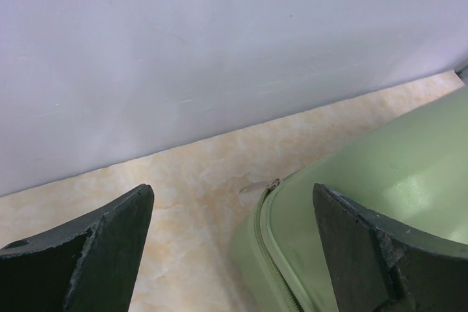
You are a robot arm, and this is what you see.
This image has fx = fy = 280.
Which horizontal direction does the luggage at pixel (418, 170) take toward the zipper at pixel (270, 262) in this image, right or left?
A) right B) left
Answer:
B
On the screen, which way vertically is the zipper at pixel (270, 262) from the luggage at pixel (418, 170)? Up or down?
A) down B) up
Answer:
A
